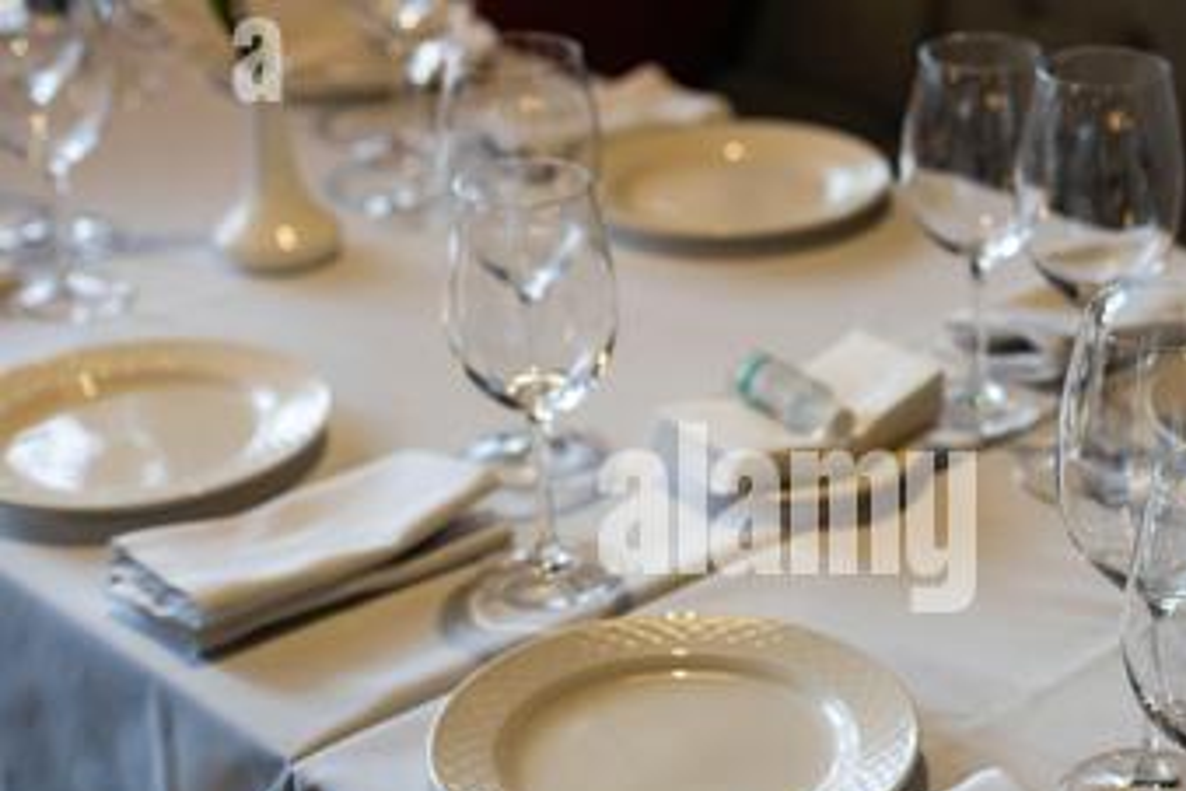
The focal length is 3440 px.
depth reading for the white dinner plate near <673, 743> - 1.5 m
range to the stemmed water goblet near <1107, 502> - 1.5 m
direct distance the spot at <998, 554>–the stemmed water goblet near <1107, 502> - 0.2 m
